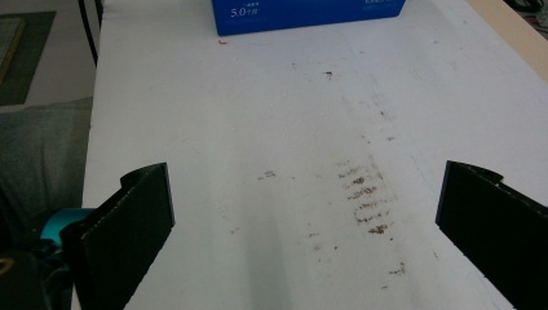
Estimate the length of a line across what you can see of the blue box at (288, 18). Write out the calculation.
Actual span ≈ 21.4 cm
Edge pixels: (215, 18), (378, 18)
Span in pixels = 378 − 215 = 163 px
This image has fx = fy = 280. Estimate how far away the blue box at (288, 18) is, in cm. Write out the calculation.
Depth = focal length × actual span / span in pixels = 280 × 21.4 / 163 = 36.8 cm
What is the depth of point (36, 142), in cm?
35.1
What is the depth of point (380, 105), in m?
0.300
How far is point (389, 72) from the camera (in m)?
0.325
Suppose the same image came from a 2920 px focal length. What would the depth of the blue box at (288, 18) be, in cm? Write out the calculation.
Depth = focal length × actual span / span in pixels = 2920 × 21.4 / 163 = 383.4 cm
